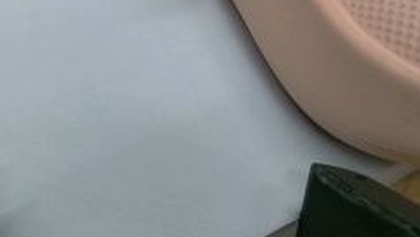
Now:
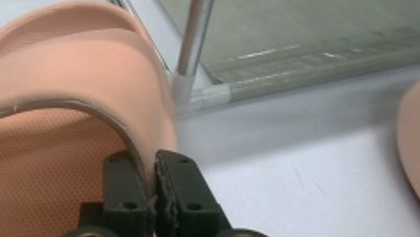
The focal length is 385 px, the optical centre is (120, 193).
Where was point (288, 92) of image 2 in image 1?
out of view
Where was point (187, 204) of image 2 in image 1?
on the gripper
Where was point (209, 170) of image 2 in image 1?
out of view
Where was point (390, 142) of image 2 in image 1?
out of view
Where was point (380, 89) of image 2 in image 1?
out of view
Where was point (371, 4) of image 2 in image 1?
out of view
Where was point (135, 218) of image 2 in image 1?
on the gripper
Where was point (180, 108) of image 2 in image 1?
out of view
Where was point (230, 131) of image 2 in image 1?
out of view
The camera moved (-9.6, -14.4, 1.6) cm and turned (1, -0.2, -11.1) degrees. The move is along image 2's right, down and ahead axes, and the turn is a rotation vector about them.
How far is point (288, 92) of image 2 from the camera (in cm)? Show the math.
Same point in image 1: out of view, so can't triangulate
Depth by eye ≈ 22.6 cm
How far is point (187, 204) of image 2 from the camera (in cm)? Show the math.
Same point in image 1: it moves with the camera, so can't triangulate
Depth by eye ≈ 8.4 cm
